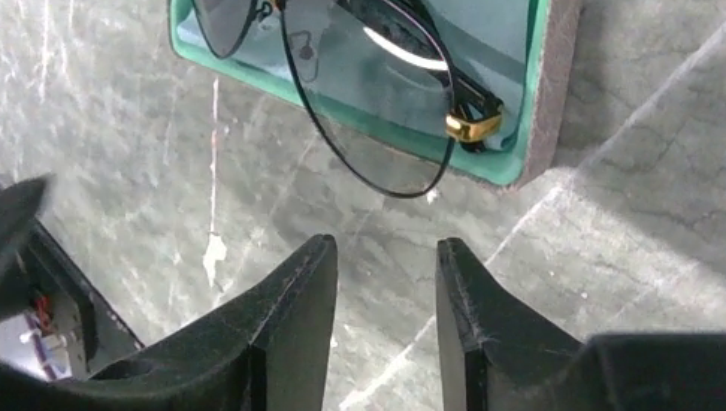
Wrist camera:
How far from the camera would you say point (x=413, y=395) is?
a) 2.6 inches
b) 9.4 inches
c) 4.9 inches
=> b) 9.4 inches
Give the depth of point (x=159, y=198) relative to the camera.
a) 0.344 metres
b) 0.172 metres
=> a) 0.344 metres
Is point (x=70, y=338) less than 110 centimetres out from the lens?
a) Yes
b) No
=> a) Yes
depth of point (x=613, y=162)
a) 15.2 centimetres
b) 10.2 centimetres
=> a) 15.2 centimetres
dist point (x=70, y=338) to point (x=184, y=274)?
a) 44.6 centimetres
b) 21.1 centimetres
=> b) 21.1 centimetres
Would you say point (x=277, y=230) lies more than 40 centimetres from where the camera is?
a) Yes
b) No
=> b) No
